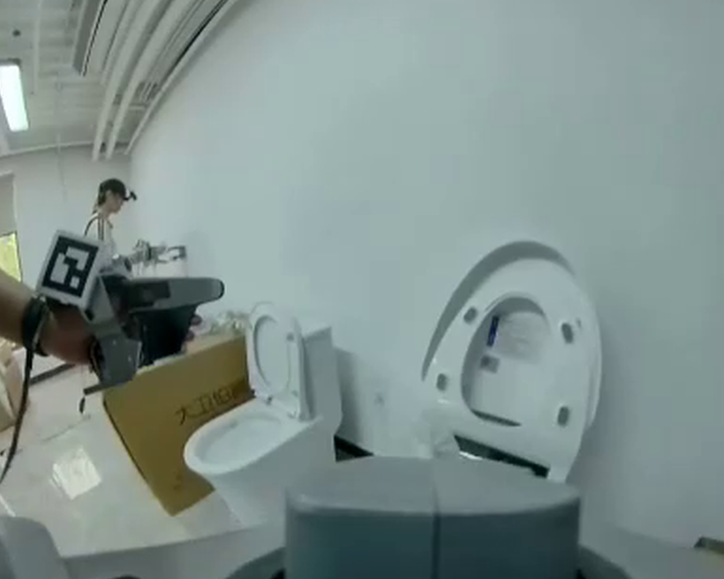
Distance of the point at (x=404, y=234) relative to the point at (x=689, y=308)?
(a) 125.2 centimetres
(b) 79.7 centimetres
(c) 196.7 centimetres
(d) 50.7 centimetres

b

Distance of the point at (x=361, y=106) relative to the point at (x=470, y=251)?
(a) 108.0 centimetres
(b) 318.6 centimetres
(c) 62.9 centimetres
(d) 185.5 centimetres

c

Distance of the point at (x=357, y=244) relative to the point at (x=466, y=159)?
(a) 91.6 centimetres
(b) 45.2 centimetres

b

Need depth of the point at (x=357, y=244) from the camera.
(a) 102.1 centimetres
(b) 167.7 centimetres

a

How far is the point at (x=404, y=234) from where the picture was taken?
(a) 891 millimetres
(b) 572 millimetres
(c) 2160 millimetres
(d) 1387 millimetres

a

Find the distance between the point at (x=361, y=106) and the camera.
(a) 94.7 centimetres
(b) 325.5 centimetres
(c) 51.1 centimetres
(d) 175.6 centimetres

a

